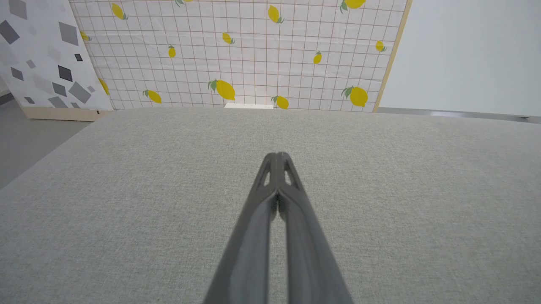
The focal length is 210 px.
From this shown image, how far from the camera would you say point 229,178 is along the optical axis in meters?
0.256

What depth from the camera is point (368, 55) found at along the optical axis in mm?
822

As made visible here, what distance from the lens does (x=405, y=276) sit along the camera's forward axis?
169 mm

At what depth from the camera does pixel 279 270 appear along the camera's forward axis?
0.172 m

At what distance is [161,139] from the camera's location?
0.336m

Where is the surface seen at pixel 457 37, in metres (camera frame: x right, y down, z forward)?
(0.872, -0.493, 0.912)

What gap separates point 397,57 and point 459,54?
0.987 feet

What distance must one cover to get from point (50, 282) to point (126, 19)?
0.946 m

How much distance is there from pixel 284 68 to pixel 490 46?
999mm

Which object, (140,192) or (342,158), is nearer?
(140,192)

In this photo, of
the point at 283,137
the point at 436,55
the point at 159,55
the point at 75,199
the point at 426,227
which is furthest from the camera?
the point at 436,55

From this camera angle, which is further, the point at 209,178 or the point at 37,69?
the point at 37,69

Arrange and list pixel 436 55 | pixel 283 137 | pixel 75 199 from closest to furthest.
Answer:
1. pixel 75 199
2. pixel 283 137
3. pixel 436 55

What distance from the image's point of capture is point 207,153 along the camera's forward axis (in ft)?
0.983

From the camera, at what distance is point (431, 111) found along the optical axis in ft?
3.640

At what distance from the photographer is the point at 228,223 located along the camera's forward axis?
0.206 metres

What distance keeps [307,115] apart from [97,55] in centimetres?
100.2

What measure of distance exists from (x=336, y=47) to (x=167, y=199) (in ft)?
2.704

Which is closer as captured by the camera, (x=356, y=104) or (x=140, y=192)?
(x=140, y=192)

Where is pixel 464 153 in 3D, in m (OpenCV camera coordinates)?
(0.301, 0.015, 0.308)

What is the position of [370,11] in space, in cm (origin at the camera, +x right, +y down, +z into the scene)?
(36.9, -48.2, 73.7)

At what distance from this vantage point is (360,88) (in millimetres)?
900

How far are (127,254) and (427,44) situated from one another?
1.283 meters
